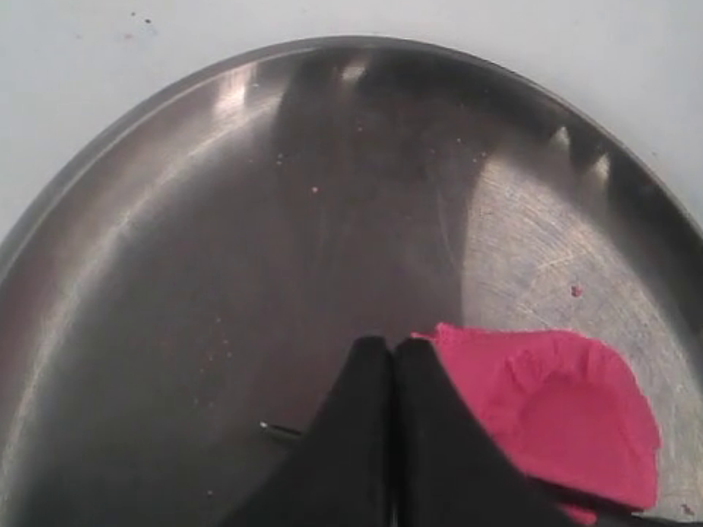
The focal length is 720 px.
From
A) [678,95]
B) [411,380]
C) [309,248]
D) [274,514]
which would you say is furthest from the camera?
[678,95]

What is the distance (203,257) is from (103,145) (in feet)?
0.12

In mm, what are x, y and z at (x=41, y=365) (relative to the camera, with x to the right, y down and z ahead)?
(-62, 20, 151)

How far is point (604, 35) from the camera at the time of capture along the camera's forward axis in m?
0.30

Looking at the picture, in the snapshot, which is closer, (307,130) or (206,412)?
(206,412)

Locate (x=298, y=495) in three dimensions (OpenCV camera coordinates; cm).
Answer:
(-0.5, 2.3, 7.5)

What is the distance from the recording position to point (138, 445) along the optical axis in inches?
6.23

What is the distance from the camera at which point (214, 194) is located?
0.600 feet

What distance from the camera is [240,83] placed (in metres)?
0.19

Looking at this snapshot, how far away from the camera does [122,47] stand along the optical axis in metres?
0.19

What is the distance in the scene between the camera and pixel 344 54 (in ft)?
0.67

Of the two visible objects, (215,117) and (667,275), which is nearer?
(215,117)

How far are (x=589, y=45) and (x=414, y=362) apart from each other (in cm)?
22.9

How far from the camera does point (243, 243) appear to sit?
0.18 m

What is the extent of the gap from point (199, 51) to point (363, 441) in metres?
0.14

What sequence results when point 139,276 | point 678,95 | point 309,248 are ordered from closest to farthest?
1. point 139,276
2. point 309,248
3. point 678,95

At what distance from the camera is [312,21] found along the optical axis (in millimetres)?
220

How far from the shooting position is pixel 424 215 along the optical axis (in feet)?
0.71

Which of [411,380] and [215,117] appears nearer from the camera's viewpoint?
[411,380]

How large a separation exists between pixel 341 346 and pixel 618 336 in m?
0.10

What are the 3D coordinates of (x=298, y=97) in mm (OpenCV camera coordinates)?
(-15, -47, 200)

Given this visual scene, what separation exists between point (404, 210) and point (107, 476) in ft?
0.35

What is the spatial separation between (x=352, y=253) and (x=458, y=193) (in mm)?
46
